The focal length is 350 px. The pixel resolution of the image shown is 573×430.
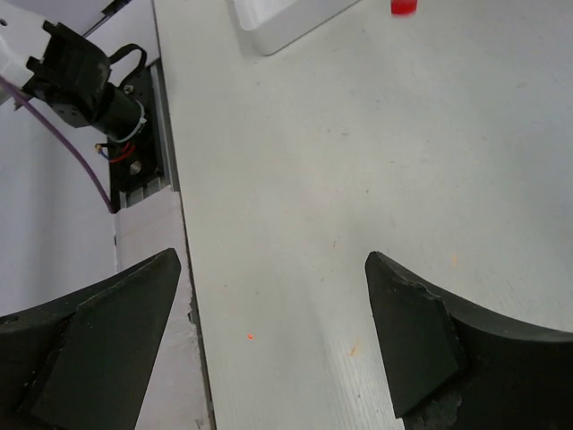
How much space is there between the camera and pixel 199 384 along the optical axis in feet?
1.08

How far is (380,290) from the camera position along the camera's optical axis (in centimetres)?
13.1

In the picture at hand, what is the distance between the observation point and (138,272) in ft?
0.37

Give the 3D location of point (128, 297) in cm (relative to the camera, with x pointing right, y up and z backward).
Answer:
(-4.7, -2.3, -10.4)

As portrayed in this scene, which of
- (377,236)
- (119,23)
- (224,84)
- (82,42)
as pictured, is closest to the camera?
(377,236)

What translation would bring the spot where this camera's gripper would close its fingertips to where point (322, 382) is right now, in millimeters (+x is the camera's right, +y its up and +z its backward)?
(36, -115, -134)

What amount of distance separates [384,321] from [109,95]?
0.44m

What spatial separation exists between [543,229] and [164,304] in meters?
0.26

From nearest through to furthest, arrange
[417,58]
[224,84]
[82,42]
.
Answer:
1. [417,58]
2. [82,42]
3. [224,84]

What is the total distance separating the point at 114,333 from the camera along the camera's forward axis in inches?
3.76

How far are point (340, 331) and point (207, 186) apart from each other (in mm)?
222

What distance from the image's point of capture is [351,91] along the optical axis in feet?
1.18

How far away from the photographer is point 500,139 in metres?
0.28

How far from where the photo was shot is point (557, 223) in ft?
0.81

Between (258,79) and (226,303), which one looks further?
(258,79)

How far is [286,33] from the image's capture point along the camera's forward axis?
405 millimetres

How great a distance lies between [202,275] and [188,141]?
178 mm

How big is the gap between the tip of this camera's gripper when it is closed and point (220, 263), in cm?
22.5

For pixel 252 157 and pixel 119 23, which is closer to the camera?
pixel 252 157

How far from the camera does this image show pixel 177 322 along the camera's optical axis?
36.4 centimetres

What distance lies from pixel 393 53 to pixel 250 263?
10.09 inches

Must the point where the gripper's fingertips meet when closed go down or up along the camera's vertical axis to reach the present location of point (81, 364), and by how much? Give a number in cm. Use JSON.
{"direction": "down", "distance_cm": 1.7}

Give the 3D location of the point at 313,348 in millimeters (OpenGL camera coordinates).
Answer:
(23, -108, -295)

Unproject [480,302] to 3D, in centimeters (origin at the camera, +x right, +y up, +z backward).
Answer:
(14.1, -6.0, -25.3)

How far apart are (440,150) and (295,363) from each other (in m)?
0.22

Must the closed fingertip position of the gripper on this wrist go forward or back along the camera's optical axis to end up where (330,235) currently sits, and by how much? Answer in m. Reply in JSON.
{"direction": "forward", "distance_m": 0.171}

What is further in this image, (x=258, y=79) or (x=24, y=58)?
(x=258, y=79)
